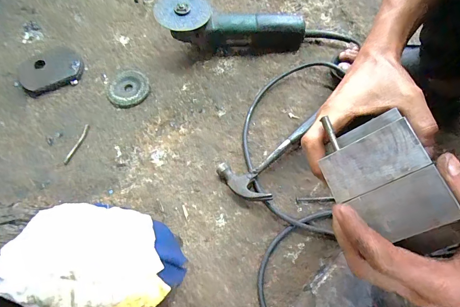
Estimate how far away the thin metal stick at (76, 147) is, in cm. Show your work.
Edge pixels: (89, 125), (64, 165)
Real size ≈ 8.3 cm
Size in pixels = √((89 − 64)² + (165 − 125)²) = 47 px
Focal length ≈ 300 px
Distance from the camera = focal length × real size / size in pixels = 300 × 8.3 / 47 = 53.0 cm
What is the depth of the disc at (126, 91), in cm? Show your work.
Edge pixels: (107, 89), (150, 89)
Real size ≈ 8.3 cm
Size in pixels = 150 − 107 = 43 px
Distance from the camera = focal length × real size / size in pixels = 300 × 8.3 / 43 = 57.9 cm
